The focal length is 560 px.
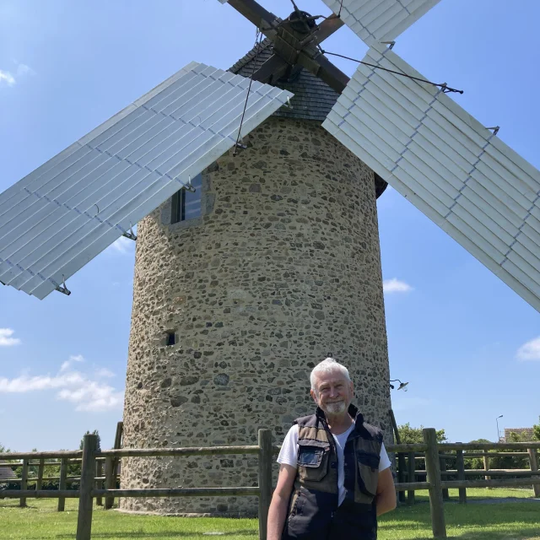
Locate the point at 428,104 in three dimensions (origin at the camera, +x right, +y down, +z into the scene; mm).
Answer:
(2263, -2372, 7992)

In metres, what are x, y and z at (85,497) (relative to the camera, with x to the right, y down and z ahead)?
(-1.77, 2.19, 5.38)

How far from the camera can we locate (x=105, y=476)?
9.19m

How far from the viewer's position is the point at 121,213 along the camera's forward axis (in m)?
6.88

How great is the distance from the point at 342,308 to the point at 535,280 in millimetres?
3053

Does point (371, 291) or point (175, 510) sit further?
point (371, 291)

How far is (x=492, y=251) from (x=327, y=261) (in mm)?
2833

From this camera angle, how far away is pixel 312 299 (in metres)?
8.84

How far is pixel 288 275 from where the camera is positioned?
8.83 meters

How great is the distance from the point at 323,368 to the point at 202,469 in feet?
19.8

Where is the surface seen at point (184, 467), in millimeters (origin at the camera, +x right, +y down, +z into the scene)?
(-1260, 2910, 8219)

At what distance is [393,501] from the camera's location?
8.84 feet

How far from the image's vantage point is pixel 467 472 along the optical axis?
8758mm

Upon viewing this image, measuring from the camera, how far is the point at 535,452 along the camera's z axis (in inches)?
406

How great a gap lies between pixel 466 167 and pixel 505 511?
4.57 m

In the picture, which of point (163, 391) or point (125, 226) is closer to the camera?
point (125, 226)

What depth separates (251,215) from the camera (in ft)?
29.7

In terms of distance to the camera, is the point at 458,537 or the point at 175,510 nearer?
the point at 458,537

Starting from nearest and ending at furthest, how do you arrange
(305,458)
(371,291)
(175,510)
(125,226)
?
(305,458) < (125,226) < (175,510) < (371,291)

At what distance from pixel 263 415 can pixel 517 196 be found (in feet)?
15.3

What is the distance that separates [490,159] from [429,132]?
0.91 m

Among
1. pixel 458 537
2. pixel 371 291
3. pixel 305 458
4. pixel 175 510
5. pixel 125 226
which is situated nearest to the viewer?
pixel 305 458

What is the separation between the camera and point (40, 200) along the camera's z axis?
23.9 feet
